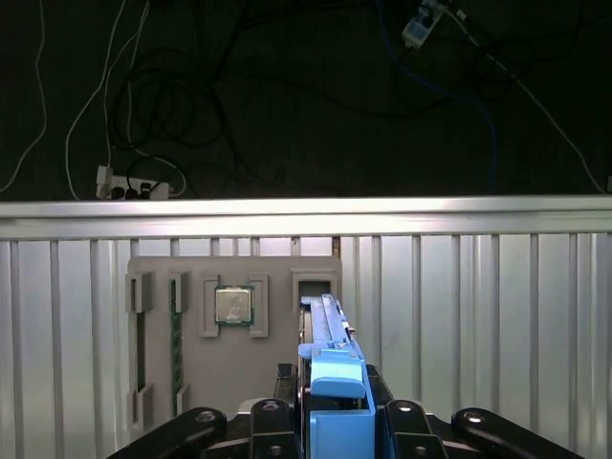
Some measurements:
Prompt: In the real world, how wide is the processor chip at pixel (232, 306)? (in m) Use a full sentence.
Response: Edge to edge, the processor chip at pixel (232, 306) spans 0.04 meters.

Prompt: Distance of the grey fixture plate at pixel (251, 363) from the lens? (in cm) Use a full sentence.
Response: The grey fixture plate at pixel (251, 363) sits 37 centimeters from the camera.

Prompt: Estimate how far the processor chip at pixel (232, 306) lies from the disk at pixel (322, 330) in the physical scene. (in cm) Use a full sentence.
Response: The processor chip at pixel (232, 306) lies at a distance from the disk at pixel (322, 330) of about 19 centimeters.

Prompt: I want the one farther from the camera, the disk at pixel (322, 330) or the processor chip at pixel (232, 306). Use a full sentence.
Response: In this photo, of the disk at pixel (322, 330) and the processor chip at pixel (232, 306), the more distant one is the processor chip.

